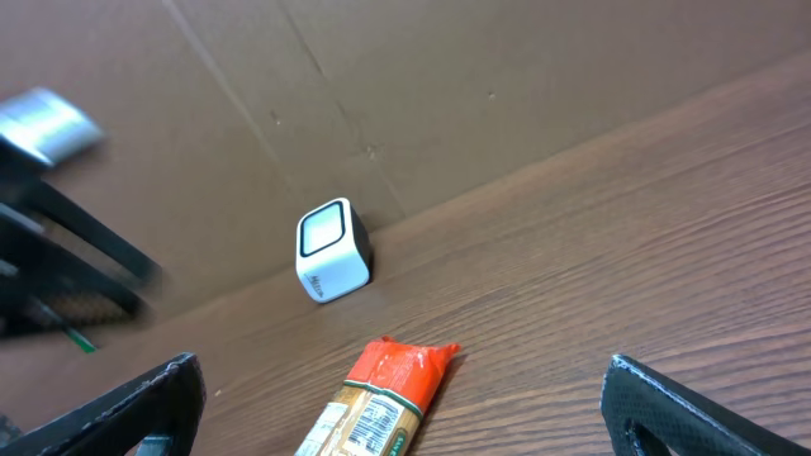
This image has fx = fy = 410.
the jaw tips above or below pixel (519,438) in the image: above
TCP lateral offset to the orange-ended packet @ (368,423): left by 2.5 cm
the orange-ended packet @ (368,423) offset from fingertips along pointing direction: 13.7 cm
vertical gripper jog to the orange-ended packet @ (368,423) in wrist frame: down by 18.0 cm
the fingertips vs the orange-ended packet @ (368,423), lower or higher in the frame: higher
